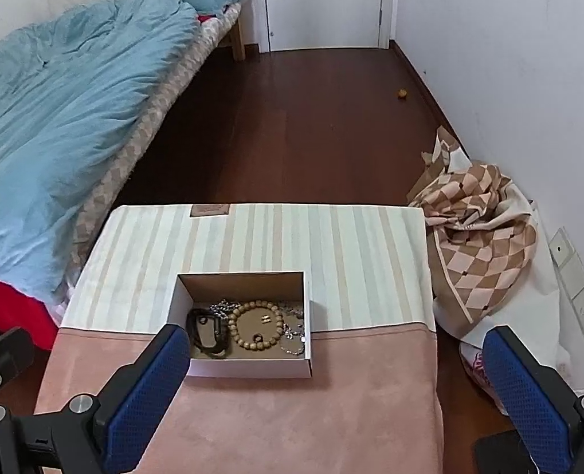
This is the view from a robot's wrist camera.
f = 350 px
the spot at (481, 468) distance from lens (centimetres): 61.6
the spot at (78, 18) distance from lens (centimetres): 141.9
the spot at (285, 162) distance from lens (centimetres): 143.4
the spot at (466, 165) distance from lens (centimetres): 101.4
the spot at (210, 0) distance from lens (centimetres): 155.8
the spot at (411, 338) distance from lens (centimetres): 44.4
